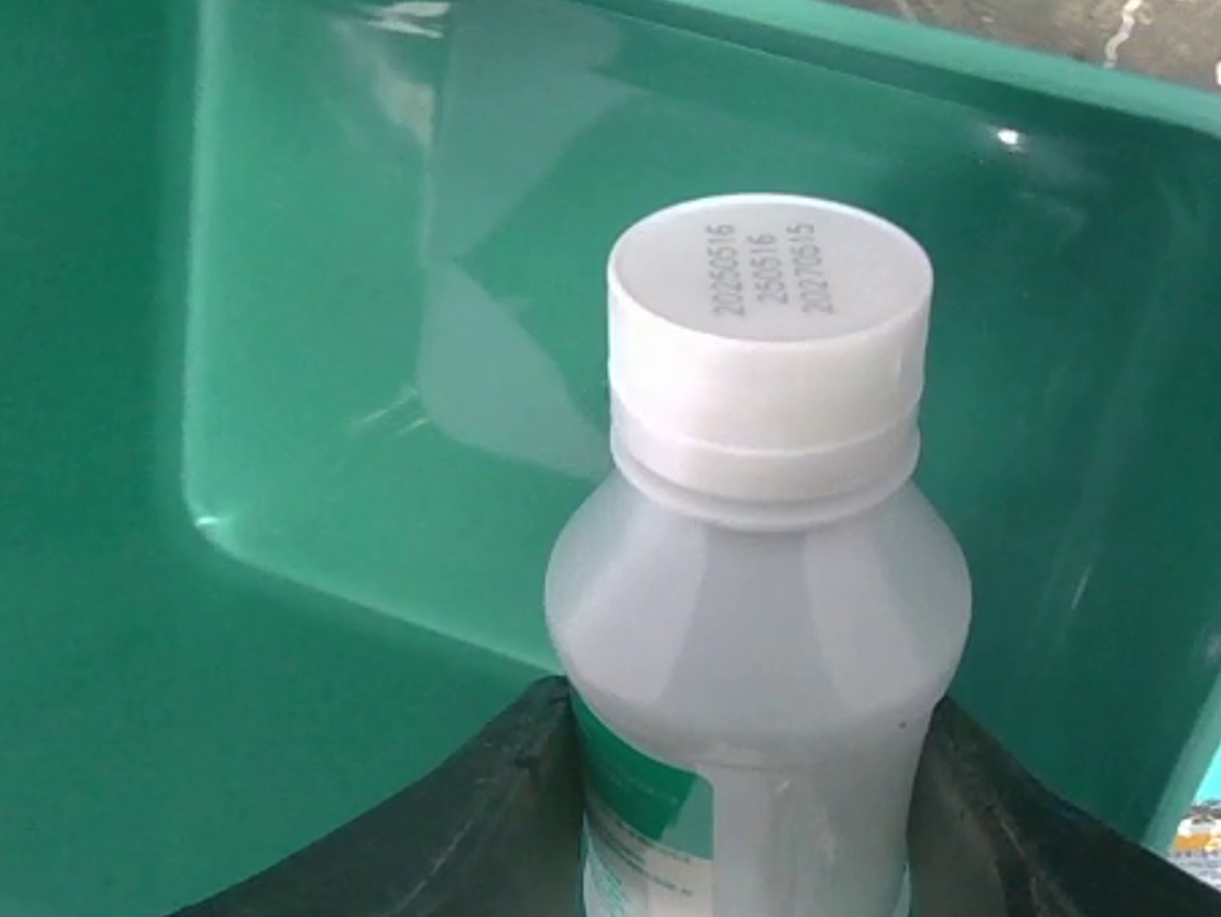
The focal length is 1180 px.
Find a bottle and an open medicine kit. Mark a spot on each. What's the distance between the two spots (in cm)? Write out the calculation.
Bottle: at (758, 590), depth ≈ 10.6 cm
Open medicine kit: at (42, 457), depth ≈ 24.2 cm
Gap across the image ≈ 15.1 cm
Depth gap = 24.2 − 10.6 = 13.6 cm
Total distance = √(gap across the image² + depth gap²) = √(15.1² + 13.6²) = 20.3 cm
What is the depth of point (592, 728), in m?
0.120
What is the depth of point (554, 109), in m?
0.231
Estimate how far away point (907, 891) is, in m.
0.142
